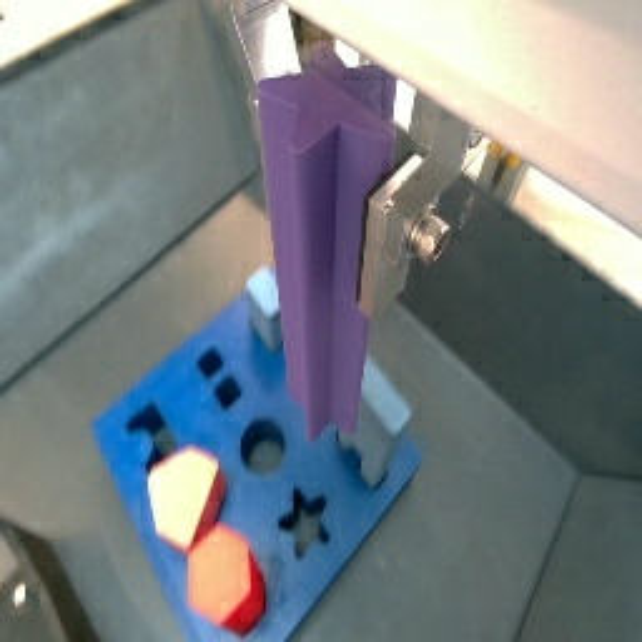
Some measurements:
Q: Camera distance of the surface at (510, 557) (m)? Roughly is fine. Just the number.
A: 0.38
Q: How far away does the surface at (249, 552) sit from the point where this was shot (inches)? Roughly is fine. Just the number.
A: 10
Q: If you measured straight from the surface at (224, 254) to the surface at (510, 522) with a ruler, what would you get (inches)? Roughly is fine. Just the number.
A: 16
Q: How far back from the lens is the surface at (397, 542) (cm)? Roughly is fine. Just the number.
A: 39
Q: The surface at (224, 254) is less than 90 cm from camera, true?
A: yes
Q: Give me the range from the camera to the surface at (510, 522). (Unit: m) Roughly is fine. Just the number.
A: 0.40
